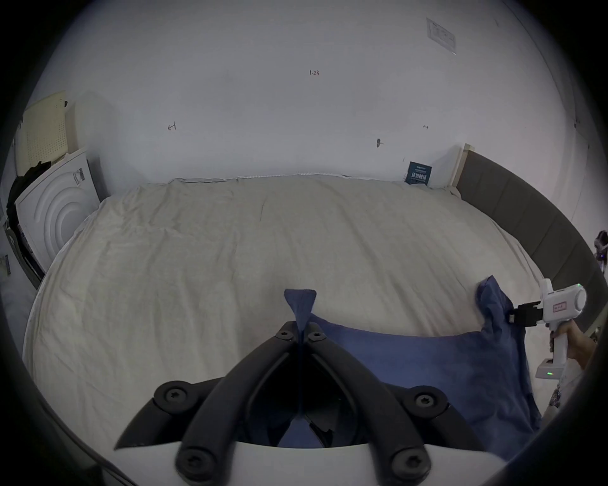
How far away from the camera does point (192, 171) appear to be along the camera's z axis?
0.73m

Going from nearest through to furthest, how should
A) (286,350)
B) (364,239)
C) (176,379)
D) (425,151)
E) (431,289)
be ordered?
(286,350)
(176,379)
(431,289)
(364,239)
(425,151)

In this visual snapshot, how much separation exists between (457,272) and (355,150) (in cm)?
68.7

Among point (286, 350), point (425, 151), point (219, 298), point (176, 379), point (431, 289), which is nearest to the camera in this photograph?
point (286, 350)

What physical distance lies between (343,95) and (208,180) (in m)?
0.69

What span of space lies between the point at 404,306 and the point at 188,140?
3.247 feet

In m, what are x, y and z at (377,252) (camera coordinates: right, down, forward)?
(0.161, 0.018, 0.374)

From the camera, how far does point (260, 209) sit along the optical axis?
487 millimetres

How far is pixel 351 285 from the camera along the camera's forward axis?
30.2cm

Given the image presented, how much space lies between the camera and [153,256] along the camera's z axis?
309 mm

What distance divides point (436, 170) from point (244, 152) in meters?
1.08

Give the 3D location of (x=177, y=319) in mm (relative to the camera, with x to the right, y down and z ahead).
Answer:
(-196, 117, 219)

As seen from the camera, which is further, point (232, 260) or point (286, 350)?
point (232, 260)

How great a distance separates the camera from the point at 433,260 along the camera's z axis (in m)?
0.36

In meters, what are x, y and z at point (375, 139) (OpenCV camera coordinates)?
(0.343, -0.504, 0.733)

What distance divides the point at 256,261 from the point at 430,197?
0.82 metres

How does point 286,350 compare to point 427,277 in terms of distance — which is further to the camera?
point 427,277

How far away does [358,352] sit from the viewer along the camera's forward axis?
0.644ft

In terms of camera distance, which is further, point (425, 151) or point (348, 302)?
point (425, 151)

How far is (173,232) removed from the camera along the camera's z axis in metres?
0.38

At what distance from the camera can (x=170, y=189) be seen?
1.898 ft

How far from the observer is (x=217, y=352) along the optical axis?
194mm

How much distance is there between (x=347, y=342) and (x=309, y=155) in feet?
2.55
